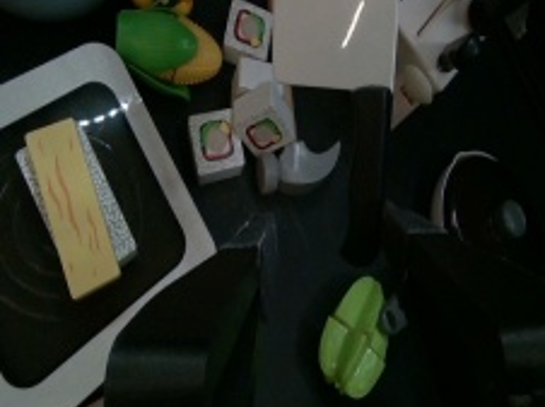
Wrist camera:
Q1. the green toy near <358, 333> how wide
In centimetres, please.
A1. 5.9 centimetres

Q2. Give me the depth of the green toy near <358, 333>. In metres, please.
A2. 0.319 metres

